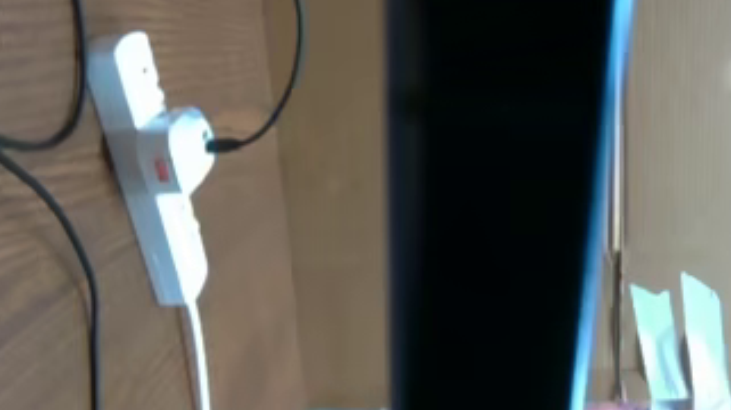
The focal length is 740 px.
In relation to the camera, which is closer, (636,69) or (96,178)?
(96,178)

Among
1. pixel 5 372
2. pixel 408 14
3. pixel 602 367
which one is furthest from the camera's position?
pixel 602 367

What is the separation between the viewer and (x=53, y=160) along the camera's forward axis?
0.464 meters

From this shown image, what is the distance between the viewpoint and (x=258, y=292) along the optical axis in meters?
0.856

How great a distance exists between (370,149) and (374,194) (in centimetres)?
6.1

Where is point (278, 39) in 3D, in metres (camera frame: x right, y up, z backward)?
(-0.106, 0.208, -0.965)

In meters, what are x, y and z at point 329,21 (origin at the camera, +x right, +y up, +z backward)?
(-0.043, 0.231, -0.962)

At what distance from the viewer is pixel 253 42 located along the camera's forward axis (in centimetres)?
89.9

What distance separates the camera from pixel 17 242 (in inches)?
16.64

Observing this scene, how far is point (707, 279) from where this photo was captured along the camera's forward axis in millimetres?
967

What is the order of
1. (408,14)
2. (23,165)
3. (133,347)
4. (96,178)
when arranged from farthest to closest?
(133,347) > (96,178) > (23,165) > (408,14)

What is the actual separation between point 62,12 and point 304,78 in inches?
19.88

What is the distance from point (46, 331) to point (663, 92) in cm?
77.2

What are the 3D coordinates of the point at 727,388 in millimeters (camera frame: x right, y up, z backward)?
(517, -261, -996)

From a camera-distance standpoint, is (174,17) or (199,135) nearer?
(199,135)

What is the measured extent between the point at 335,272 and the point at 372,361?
0.141 metres

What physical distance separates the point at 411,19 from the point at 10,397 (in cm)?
42.3

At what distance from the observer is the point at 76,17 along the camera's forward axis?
50.1 centimetres

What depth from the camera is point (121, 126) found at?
1.710 ft

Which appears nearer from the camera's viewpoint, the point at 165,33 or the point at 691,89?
the point at 165,33

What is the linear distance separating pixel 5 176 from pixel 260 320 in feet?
1.548

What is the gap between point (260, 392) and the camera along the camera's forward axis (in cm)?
83.8

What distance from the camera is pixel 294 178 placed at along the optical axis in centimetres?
100.5
